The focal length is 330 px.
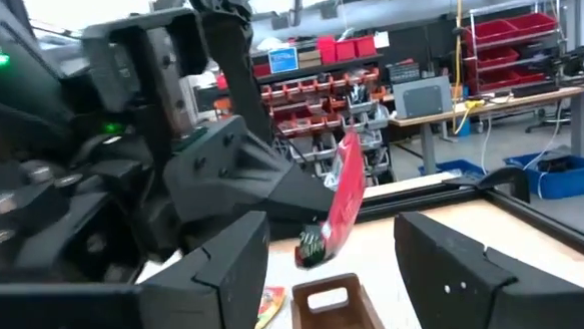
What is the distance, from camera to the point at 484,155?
305.6 centimetres

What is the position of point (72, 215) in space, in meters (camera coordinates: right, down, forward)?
(-0.094, 0.022, 0.141)

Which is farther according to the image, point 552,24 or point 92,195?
point 552,24

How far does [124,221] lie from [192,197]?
0.042 metres

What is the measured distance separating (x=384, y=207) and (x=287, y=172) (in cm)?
46.8

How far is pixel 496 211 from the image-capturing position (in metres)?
0.528

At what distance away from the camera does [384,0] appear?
430.6 centimetres

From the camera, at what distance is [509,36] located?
3645mm

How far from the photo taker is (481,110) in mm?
1933

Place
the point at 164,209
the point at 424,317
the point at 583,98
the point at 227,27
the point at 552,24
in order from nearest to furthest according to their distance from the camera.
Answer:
1. the point at 424,317
2. the point at 164,209
3. the point at 227,27
4. the point at 583,98
5. the point at 552,24

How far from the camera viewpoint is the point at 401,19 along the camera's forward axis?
4.332 m

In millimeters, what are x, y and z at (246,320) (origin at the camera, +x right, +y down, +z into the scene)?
(-11, 38, 78)

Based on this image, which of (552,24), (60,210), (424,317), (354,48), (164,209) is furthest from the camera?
(552,24)

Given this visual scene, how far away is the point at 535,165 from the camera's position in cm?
232.7

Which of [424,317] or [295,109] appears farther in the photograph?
[295,109]

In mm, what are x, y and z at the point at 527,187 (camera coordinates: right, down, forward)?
(431, 41, 574)

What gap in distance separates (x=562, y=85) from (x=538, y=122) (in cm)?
214.3

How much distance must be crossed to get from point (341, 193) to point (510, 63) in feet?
14.454

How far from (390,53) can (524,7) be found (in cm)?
191.2

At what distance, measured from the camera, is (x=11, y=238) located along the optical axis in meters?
0.130

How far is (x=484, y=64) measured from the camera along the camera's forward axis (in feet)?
12.020

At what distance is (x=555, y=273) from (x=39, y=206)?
0.474 m

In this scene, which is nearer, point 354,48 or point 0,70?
point 0,70
